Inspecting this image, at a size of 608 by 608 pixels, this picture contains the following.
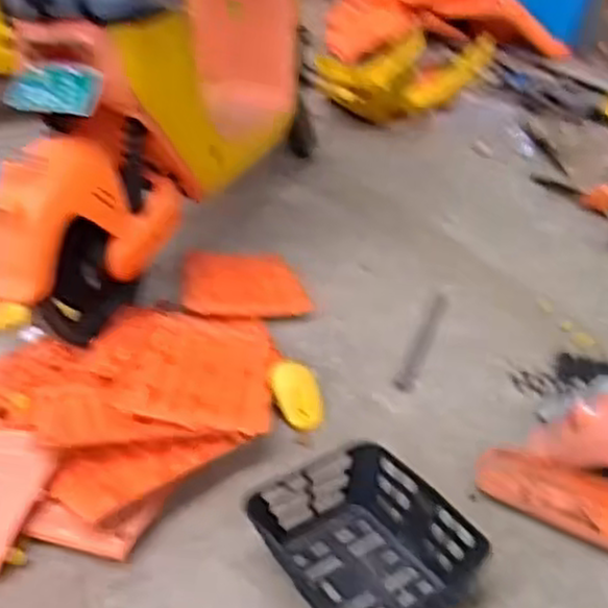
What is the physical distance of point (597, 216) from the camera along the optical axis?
6.891 feet

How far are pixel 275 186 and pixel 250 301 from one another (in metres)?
0.602

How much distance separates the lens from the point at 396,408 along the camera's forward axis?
1.511 meters

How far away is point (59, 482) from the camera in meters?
1.224

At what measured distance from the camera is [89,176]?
147.5 cm

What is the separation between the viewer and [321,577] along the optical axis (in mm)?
1144

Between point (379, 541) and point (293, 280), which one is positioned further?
point (293, 280)

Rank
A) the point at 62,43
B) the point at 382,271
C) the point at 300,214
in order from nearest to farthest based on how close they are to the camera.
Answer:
1. the point at 62,43
2. the point at 382,271
3. the point at 300,214

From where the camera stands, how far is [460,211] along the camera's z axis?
7.135 ft

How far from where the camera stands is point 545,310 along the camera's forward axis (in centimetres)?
178.2

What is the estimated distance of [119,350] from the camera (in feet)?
4.844

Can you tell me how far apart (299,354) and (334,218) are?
597mm

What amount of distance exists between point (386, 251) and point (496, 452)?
29.54 inches

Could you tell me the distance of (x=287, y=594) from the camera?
112.7 centimetres

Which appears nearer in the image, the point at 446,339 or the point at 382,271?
the point at 446,339

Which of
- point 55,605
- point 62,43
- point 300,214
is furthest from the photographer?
point 300,214

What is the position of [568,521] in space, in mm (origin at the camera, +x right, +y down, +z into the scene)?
(448, 367, 1238)

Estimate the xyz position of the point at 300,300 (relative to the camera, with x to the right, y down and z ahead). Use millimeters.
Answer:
(-3, -3, 1784)

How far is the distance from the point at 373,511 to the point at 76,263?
28.82 inches

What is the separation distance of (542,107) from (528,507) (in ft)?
5.633

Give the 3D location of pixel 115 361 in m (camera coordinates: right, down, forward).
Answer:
(-0.344, 0.110, 1.460)

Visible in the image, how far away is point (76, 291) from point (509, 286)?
996 millimetres

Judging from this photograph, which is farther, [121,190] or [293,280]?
[293,280]
